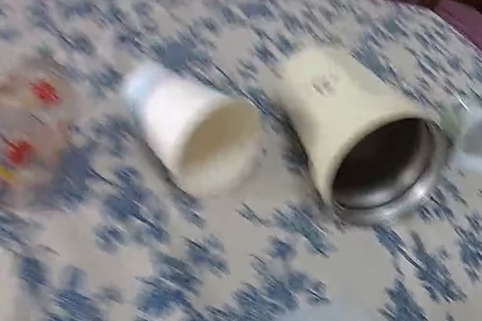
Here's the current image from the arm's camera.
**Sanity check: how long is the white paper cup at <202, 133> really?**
9.2 centimetres

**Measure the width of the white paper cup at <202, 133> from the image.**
5.9 centimetres

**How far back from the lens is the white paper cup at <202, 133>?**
25.9 centimetres

